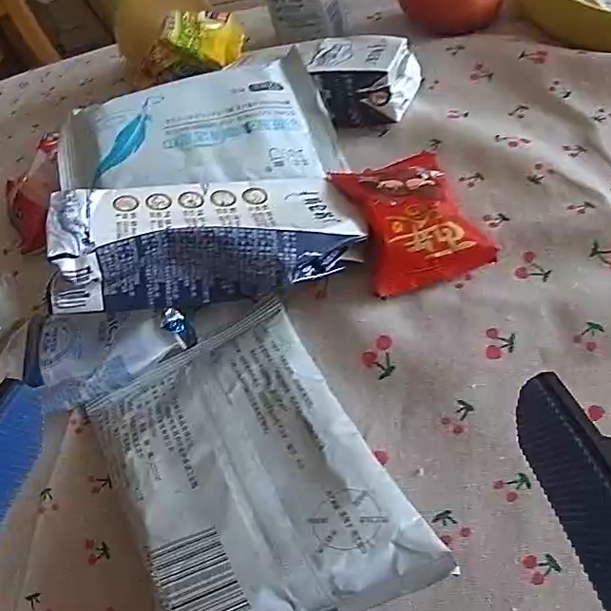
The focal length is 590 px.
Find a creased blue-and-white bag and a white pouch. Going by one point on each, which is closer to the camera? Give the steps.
Creased blue-and-white bag: pixel (186, 247), depth ≈ 22.1 cm
White pouch: pixel (205, 133), depth ≈ 28.6 cm
Compare the depths: 22.1 < 28.6
Closer to the camera: creased blue-and-white bag
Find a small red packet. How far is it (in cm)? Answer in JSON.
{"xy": [414, 223], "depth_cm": 23.5}
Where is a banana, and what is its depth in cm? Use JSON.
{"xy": [581, 9], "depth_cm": 31.0}
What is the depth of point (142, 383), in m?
0.23
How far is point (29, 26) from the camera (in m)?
1.32
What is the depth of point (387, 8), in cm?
42.3
